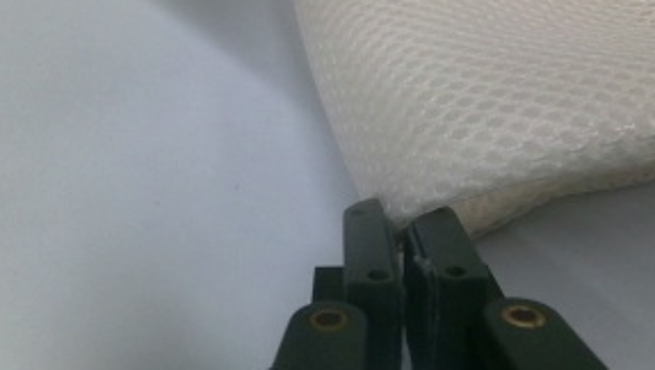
Of the two, the spot at column 523, row 46 and the spot at column 165, row 172, which one is farther back? Format: JSON -> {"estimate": "spot at column 165, row 172"}
Of the two, the spot at column 126, row 199 and the spot at column 516, row 307, which one is farther back? Format: JSON -> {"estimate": "spot at column 126, row 199"}
Of the two, the spot at column 217, row 90 and the spot at column 528, row 58, which one is farther back? Format: JSON -> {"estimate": "spot at column 217, row 90"}
